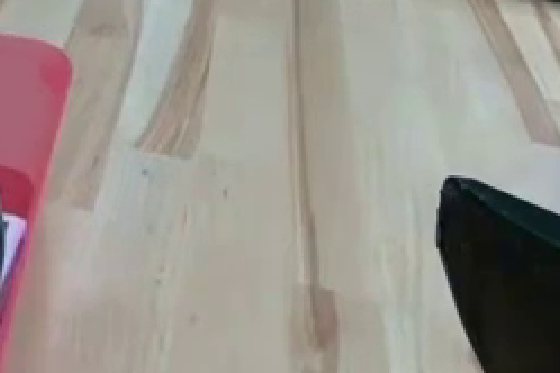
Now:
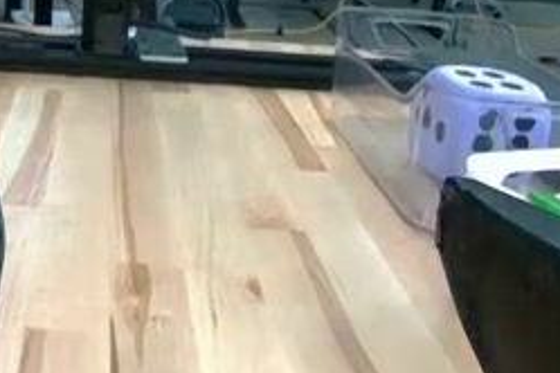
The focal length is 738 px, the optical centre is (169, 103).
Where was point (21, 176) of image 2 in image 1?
[168, 100]
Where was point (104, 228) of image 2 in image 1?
[276, 212]
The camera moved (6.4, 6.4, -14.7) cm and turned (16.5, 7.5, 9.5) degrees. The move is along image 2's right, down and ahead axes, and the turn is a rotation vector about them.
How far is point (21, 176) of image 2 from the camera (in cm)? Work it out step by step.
Same point in image 1: (168, 100)
Lens distortion: small
Corrected for the turn = (168, 100) rotated by (-16.5, -7.5, -9.5) degrees = (86, 327)
Shift in y = 327 − 176 = 151 px
Pixels from centre = 327 − 103 = 224 px
Depth = (focal length × move down − pixels from centre × move ahead) ÷ shift = (738 × 6.4 − 224 × (-14.7)) ÷ 151 = (4723.2 − (-3292.8)) ÷ 151 = 8016 ÷ 151 = 53.1 cm
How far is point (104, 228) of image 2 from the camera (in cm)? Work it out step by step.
Same point in image 1: (276, 212)
Lens distortion: small
Corrected for the turn = (276, 212) rotated by (-16.5, -7.5, -9.5) degrees = (220, 429)
Shift in y = 429 − 228 = 201 px
Pixels from centre = 429 − 103 = 326 px
Depth = (focal length × move down − pixels from centre × move ahead) ÷ shift = (738 × 6.4 − 326 × (-14.7)) ÷ 201 = (4723.2 − (-4792.2)) ÷ 201 = 9515.4 ÷ 201 = 47.3 cm
